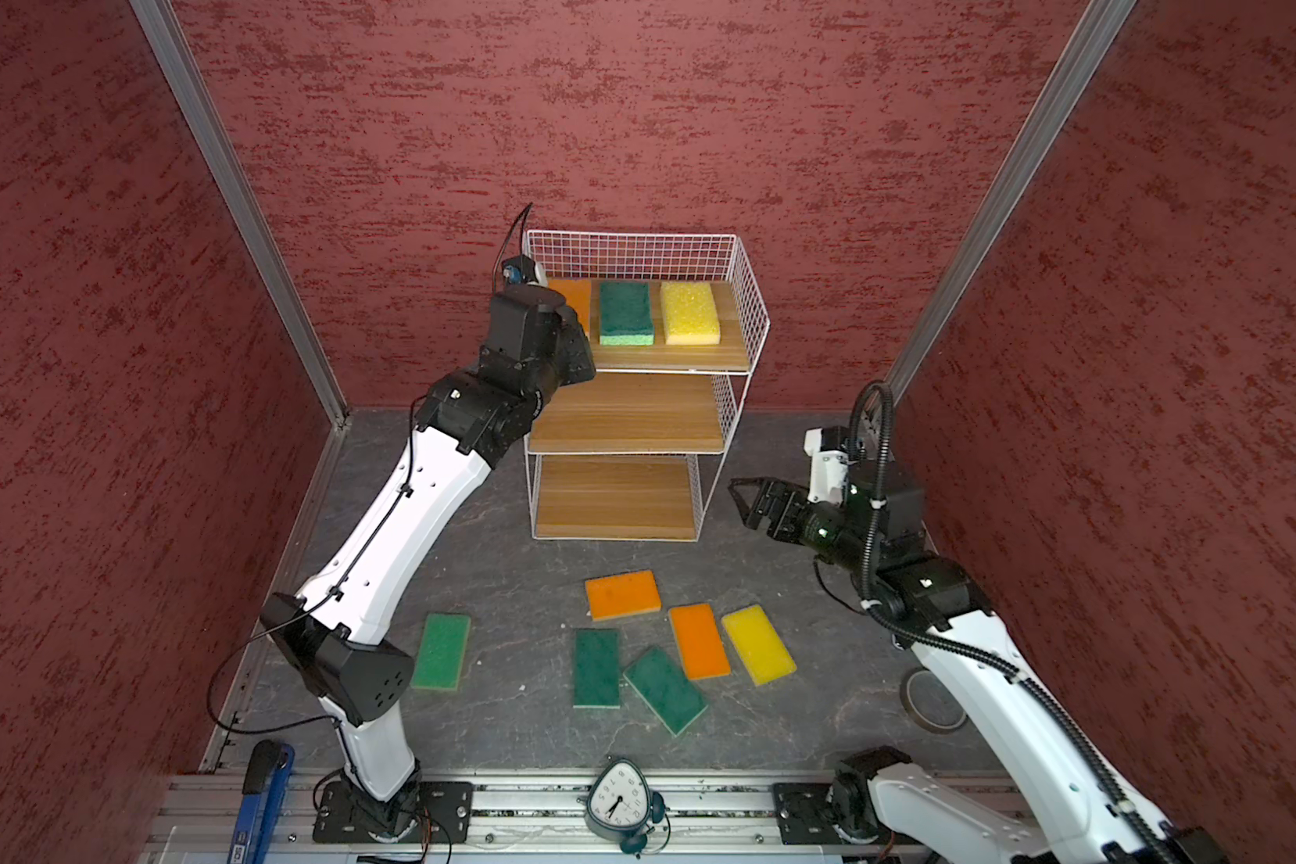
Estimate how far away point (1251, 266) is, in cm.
57.1
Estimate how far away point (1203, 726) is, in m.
0.614
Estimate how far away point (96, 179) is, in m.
0.650
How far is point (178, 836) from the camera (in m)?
0.744
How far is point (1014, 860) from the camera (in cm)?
46.3
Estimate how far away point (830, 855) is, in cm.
73.5
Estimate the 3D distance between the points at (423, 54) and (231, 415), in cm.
60.5
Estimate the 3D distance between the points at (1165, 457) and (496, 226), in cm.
94.8
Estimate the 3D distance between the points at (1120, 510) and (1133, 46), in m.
0.570
